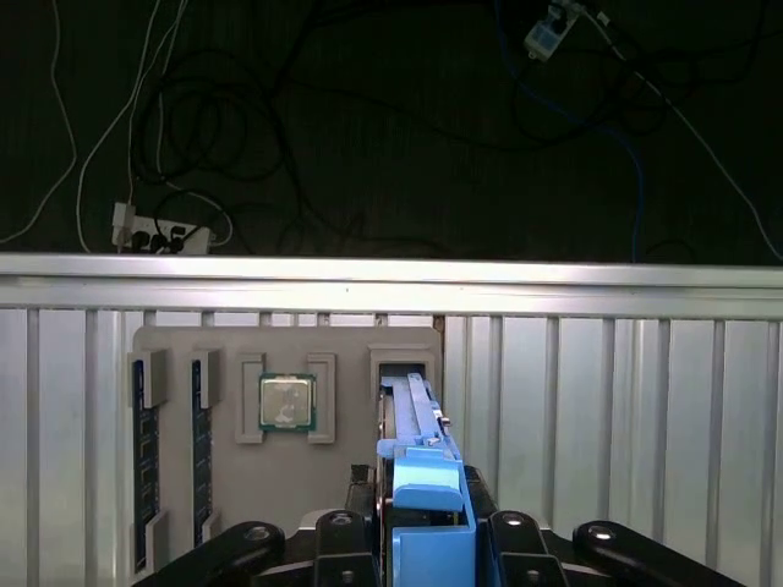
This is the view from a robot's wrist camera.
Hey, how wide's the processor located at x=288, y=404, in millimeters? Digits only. 36
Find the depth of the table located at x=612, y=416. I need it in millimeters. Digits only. 339
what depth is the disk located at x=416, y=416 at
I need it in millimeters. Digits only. 185
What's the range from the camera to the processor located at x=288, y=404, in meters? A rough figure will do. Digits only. 0.31
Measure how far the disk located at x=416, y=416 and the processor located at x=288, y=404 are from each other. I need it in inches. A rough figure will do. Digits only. 6
